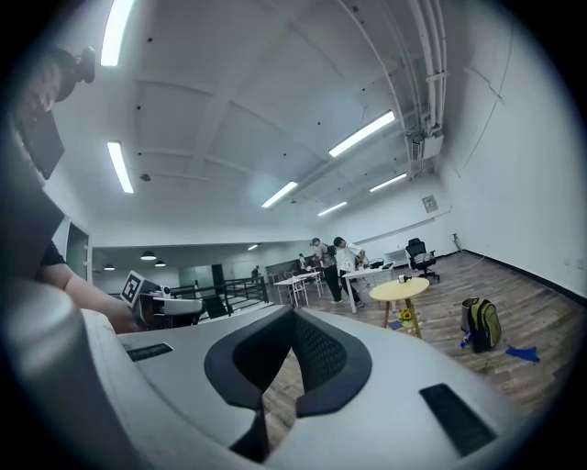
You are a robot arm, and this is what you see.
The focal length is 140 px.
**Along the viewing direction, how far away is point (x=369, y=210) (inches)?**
229.8 in

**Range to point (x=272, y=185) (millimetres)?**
4616 mm

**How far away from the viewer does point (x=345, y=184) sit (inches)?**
198.4 in

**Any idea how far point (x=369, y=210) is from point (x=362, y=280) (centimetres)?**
314.5 cm

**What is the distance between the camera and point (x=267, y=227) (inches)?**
222.2 in

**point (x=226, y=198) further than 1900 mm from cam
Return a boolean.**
true

